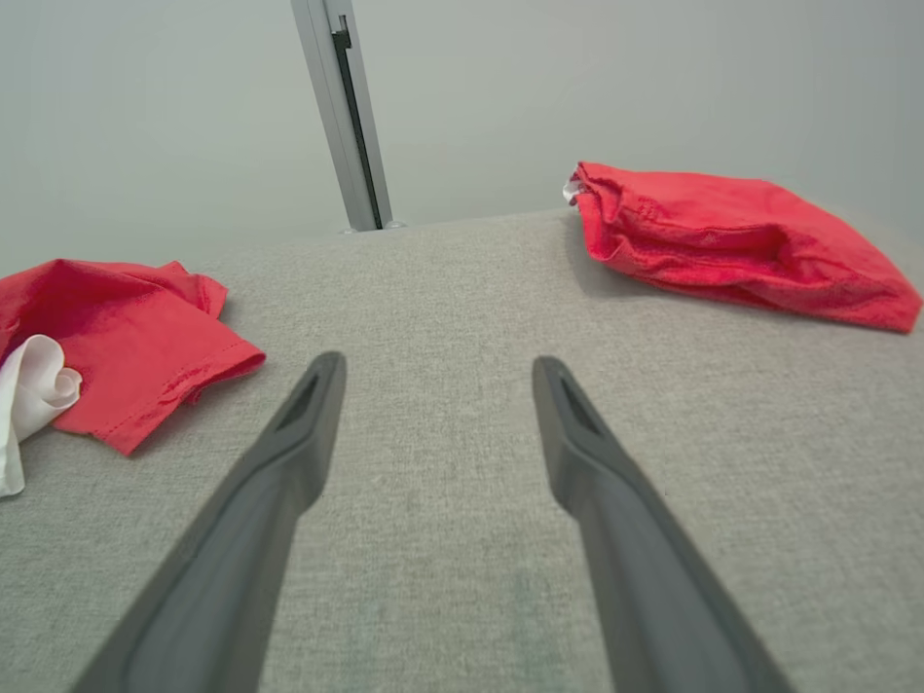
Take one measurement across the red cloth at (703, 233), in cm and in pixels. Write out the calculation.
Real size: about 15.5 cm
Edges: (580, 212), (896, 267)
Size in pixels = sqrt((896 - 580)^2 + (267 - 212)^2) = 321 px
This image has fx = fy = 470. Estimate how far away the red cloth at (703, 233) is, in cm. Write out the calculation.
Distance = focal length * real size / size in pixels = 470 * 15.5 / 321 = 22.7 cm
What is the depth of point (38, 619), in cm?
15.5
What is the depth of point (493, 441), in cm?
19.0
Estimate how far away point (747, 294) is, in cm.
23.9
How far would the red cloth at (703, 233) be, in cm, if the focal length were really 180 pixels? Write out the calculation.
Distance = focal length * real size / size in pixels = 180 * 15.5 / 321 = 8.7 cm
